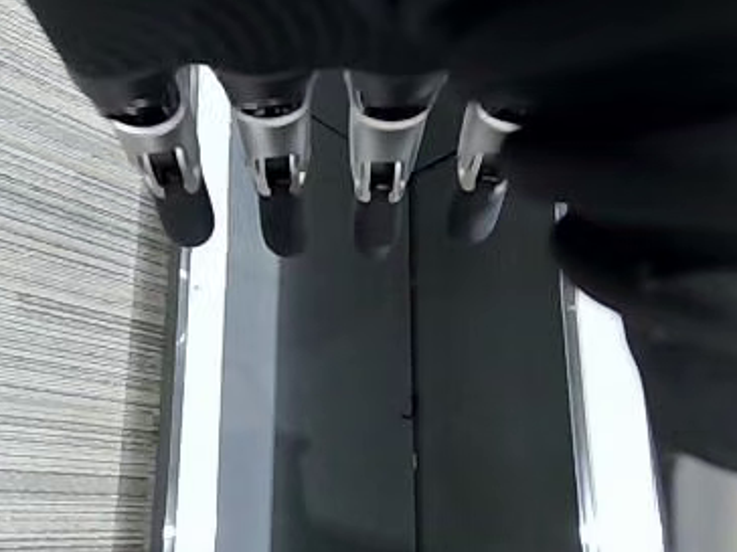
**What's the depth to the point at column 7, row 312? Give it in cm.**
65.7 cm

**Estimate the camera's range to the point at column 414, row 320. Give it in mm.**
856 mm

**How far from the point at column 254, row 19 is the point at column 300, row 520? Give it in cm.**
64.2 cm

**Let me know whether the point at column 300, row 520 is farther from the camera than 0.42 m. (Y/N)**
Y

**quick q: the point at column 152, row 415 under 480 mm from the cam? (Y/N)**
N

